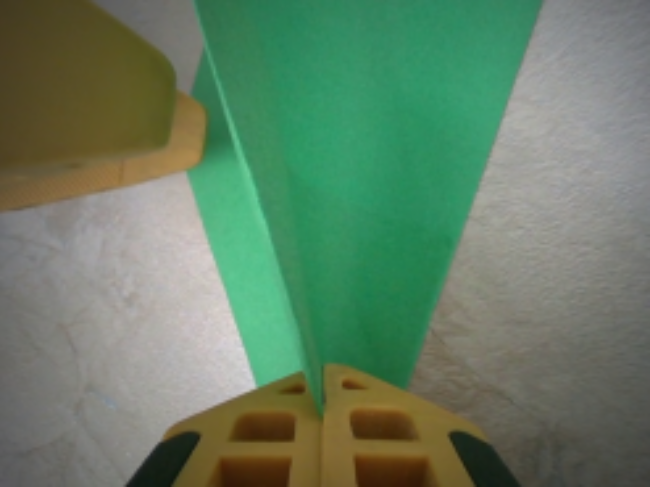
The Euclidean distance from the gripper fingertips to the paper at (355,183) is 5.0 centimetres.
